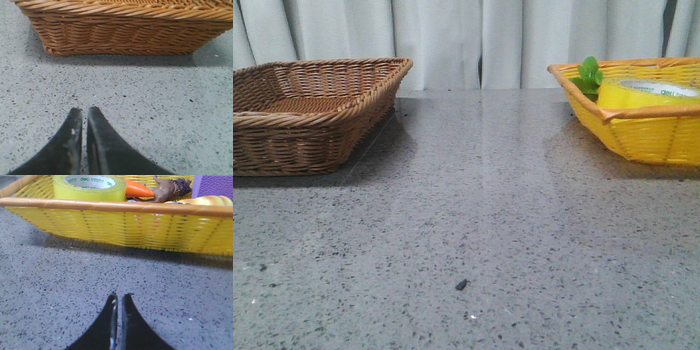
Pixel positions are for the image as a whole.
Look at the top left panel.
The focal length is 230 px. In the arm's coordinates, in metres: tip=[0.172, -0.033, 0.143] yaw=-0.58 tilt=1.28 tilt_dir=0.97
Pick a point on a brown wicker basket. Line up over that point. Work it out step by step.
Brown wicker basket: at (121, 22)
Going straight down, the gripper lands at: (75, 174)
Gap right in the image ≈ 0.032 m
Gap up in the image ≈ 0.110 m
Image right, in the arm's axes = (cos(yaw), sin(yaw)) = (cos(-0.58), sin(-0.58)) = (0.836, -0.548)
Image up, in the arm's axes = (-sin(yaw), cos(yaw)) = (0.548, 0.836)
Move = gap right × image right + gap up × image up = 0.032 × (0.836, -0.548) + 0.110 × (0.548, 0.836) = (0.087, 0.074) m
Target = tip + move = (0.172, -0.033) + (0.087, 0.074) = (0.259, 0.041) m
Length of the move = √(0.087² + 0.074²) = 0.114 m
Already lined up (within 0.02 m)? 0.114 ≥ 0.02, so no
